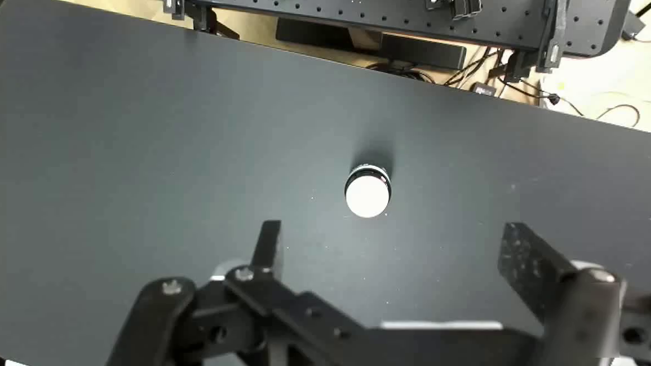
Question: What's the depth of the black perforated board at x=383, y=7 in this frame?
Answer: 57.1 cm

Question: What's the depth to the spot at pixel x=604, y=25?
Answer: 54.0 cm

Question: How far is the spot at pixel x=99, y=173 located from the spot at pixel x=302, y=318?
Answer: 71.4 cm

Question: How much distance separates the camera from the bottle?
Answer: 52.8 cm

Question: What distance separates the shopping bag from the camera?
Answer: No shopping bag in view

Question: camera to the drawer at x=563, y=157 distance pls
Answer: Not in this picture

